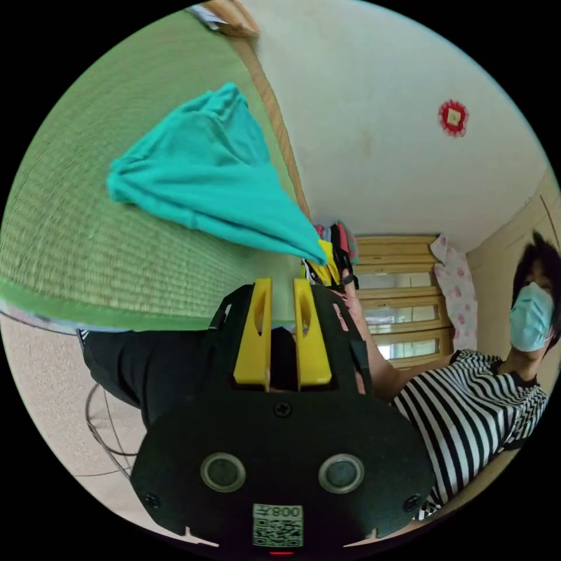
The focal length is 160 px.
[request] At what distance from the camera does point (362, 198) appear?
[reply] 46.6 inches
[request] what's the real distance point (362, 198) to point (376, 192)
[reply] 5.4 inches
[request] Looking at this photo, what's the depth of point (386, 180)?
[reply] 36.7 inches
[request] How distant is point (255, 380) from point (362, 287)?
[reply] 71.7 inches
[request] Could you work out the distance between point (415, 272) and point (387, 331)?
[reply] 29.9 inches
